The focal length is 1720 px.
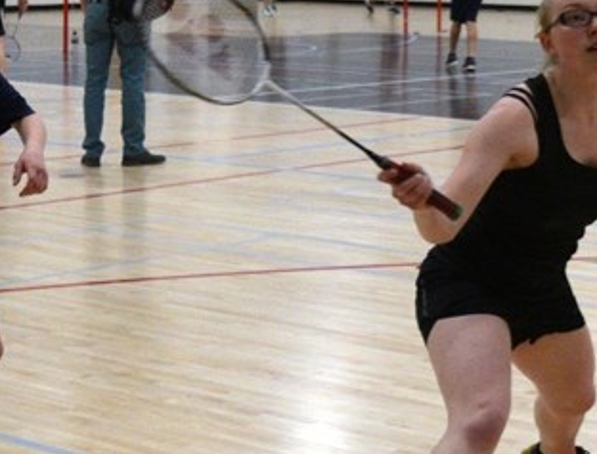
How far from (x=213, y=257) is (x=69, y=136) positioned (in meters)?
5.53

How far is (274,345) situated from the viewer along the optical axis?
753 centimetres

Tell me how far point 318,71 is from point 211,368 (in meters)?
13.9

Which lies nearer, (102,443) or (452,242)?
(452,242)

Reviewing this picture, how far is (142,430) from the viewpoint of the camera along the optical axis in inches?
246

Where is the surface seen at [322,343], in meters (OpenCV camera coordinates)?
(0.11, 0.51, 7.57)

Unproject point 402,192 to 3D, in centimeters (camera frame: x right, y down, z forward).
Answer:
(24, -8, 391)

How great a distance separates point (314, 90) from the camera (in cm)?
1861

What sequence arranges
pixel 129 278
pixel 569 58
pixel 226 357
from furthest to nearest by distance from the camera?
1. pixel 129 278
2. pixel 226 357
3. pixel 569 58

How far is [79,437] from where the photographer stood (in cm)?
615

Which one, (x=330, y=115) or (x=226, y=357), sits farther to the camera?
(x=330, y=115)

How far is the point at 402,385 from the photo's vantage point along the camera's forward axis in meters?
6.86

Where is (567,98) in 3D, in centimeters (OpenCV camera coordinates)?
(71, -34, 453)

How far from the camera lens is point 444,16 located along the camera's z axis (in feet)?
109

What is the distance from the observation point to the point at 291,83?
19453 millimetres

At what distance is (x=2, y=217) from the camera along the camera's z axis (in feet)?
35.7

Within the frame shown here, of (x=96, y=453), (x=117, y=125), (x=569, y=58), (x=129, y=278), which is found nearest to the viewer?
(x=569, y=58)

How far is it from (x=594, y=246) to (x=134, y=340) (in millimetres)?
3426

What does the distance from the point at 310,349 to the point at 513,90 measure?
3.13 metres

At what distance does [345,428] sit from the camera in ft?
20.6

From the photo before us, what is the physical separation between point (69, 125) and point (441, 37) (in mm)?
12396

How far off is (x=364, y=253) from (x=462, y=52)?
47.9 feet

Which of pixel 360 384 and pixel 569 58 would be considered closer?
pixel 569 58
